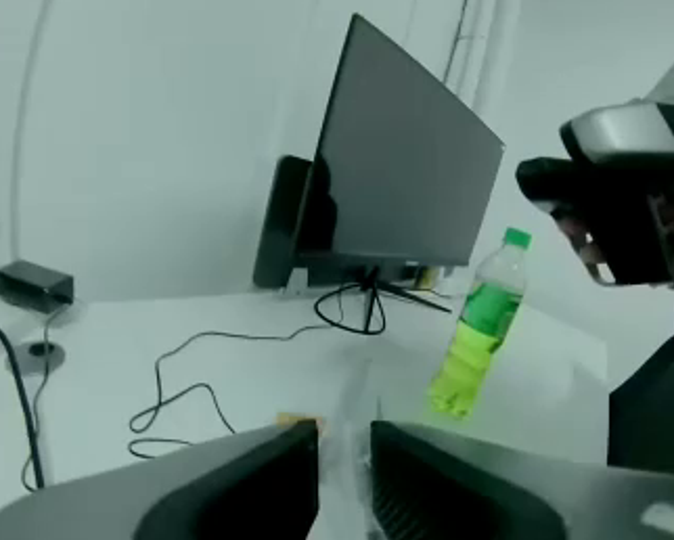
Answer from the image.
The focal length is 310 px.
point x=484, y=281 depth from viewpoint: 12.9 in
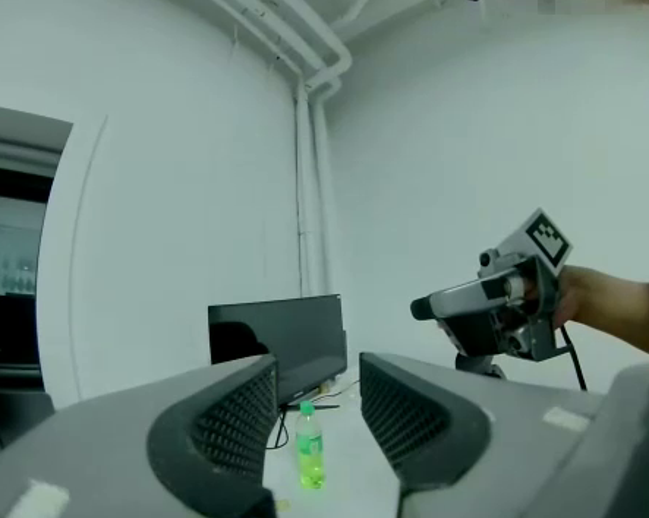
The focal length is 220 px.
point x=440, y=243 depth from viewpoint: 44.1 in
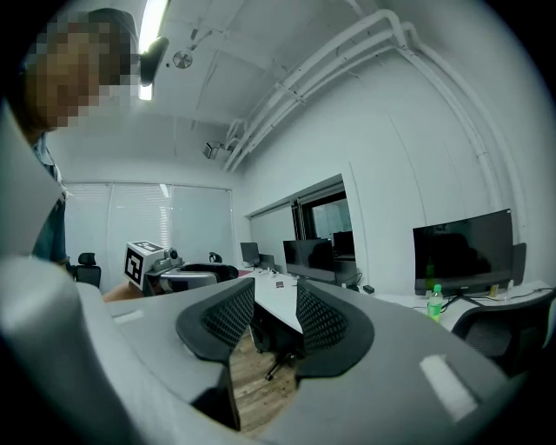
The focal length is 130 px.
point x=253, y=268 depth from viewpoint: 85.0 in
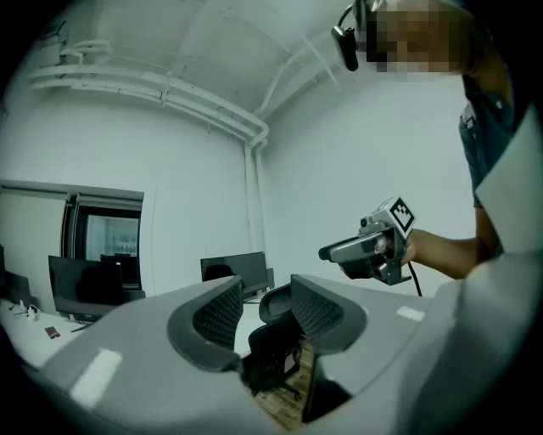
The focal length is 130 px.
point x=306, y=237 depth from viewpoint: 53.0 in
